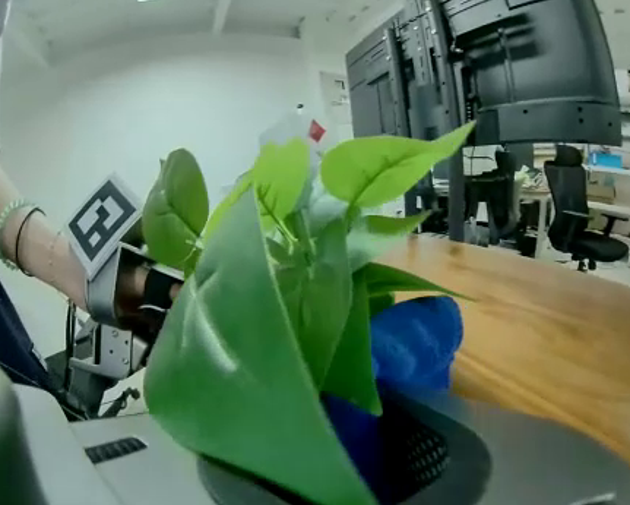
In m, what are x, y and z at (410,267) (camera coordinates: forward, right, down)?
(0.389, 0.178, 0.026)

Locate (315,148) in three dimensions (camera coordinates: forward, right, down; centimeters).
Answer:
(180.1, -1.8, -87.4)

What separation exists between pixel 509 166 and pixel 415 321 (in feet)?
6.059

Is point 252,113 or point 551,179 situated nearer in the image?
point 551,179

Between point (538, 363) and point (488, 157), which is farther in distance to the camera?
point (488, 157)

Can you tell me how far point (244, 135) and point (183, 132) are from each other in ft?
1.870

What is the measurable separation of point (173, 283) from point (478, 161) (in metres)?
1.840

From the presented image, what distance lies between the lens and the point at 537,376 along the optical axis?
11.1cm

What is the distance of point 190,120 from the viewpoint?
72.32 inches

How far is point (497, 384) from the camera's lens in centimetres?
12.4

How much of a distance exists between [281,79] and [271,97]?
9.38 inches

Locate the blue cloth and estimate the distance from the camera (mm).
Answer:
[414, 338], 96 mm

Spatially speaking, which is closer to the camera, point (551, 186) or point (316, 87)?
point (551, 186)

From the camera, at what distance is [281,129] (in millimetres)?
1750

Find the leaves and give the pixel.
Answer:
(257, 324)

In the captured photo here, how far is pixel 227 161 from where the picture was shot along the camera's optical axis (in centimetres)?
201.7

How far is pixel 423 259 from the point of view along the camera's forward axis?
410 mm

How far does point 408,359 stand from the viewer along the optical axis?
0.297 ft

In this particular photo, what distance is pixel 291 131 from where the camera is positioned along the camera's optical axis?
1.696 m
